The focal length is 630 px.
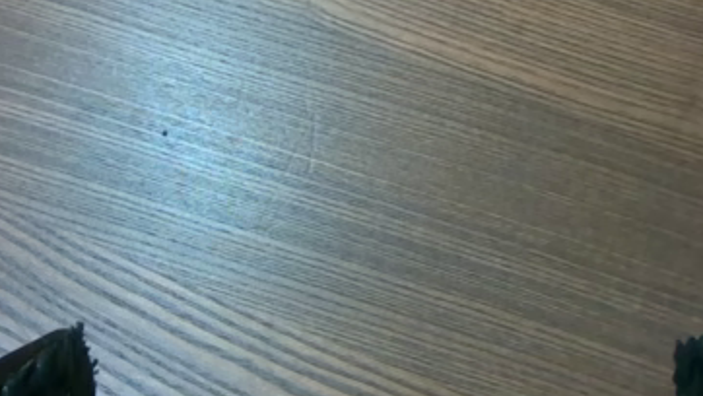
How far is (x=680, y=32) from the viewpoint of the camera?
0.25 metres

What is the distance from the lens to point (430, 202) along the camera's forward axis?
247 millimetres

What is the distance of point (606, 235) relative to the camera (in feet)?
0.78

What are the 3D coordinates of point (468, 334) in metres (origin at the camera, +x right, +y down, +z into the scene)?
(0.044, 0.051, 0.238)

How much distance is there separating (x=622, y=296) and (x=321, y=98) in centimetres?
14.1

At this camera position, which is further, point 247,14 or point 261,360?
point 247,14

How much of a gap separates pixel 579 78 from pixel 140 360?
20.4 centimetres

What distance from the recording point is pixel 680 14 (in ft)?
0.81

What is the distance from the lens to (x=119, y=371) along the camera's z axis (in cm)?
25.1

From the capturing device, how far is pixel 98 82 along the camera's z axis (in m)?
0.27

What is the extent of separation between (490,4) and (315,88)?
0.267ft

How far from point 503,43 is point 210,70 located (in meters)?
0.12

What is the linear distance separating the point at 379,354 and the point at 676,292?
4.50 inches

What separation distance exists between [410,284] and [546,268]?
5.2 centimetres

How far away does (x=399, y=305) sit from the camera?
24.3 cm

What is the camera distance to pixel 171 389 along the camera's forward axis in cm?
24.8

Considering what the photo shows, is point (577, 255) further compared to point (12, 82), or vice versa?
point (12, 82)

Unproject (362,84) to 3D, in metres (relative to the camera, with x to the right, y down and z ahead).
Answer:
(0.005, -0.047, 0.258)

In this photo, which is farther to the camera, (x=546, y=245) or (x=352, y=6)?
(x=352, y=6)

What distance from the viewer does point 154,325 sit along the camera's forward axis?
252mm

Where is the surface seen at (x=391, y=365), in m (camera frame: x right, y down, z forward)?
(0.015, 0.062, 0.240)
